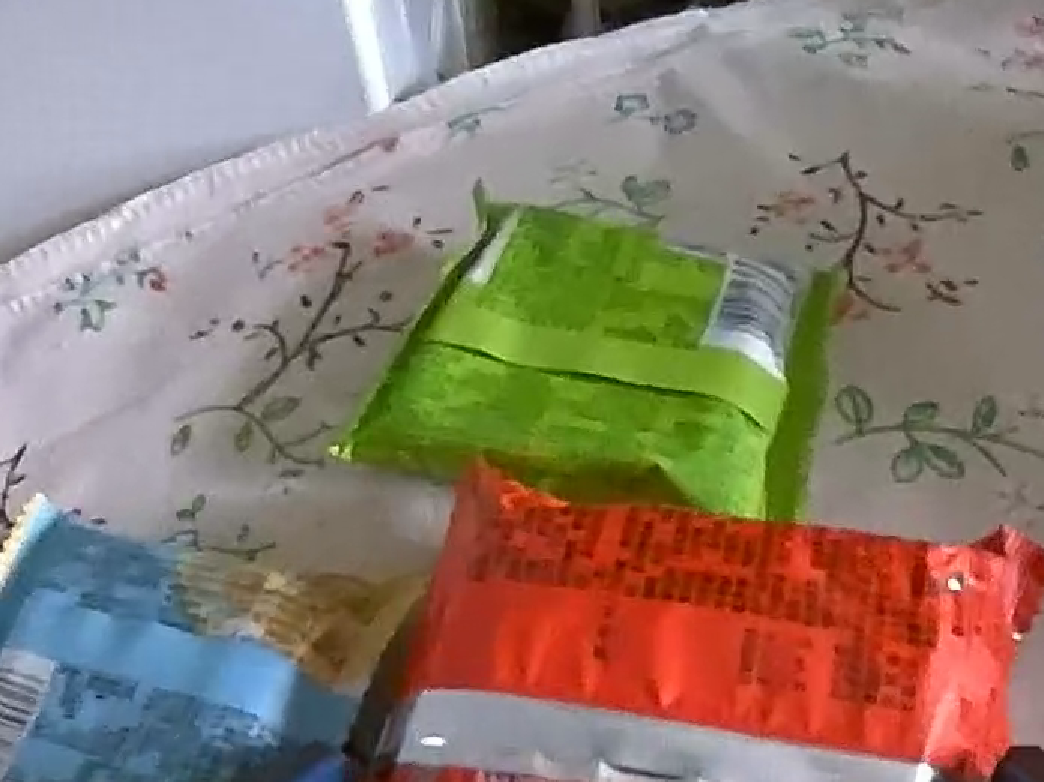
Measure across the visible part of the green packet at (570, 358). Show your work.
Real size ≈ 7.7 cm
Endpoints: (413, 325), (819, 412)
Apparent size = √((819 - 413)² + (412 - 325)²) = 415 px
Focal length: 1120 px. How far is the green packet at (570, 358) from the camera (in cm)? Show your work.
Distance from the camera = focal length · real size / apparent size = 1120 · 7.7 / 415 = 20.8 cm
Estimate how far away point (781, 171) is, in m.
0.248
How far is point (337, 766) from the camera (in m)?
0.133
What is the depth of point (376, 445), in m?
0.193
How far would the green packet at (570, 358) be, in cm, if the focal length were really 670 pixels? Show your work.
Distance from the camera = focal length · real size / apparent size = 670 · 7.7 / 415 = 12.4 cm
